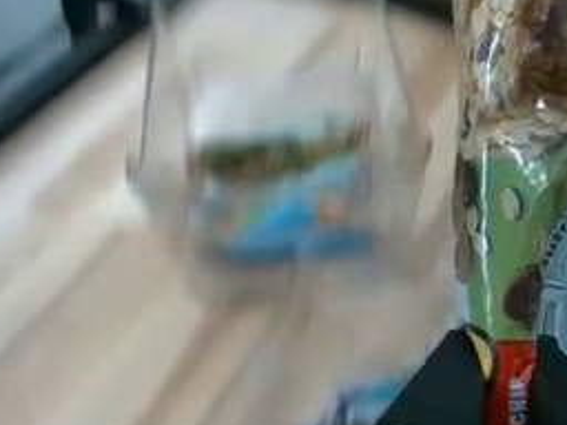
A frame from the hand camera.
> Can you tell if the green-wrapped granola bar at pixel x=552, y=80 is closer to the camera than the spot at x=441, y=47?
Yep
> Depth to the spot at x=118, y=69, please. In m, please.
0.652 meters
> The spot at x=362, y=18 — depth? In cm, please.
68.2 centimeters
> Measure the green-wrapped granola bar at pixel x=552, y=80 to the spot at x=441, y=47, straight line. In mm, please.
573 millimeters
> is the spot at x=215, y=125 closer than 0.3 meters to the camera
Nope
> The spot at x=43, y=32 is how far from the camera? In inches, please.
85.3 inches
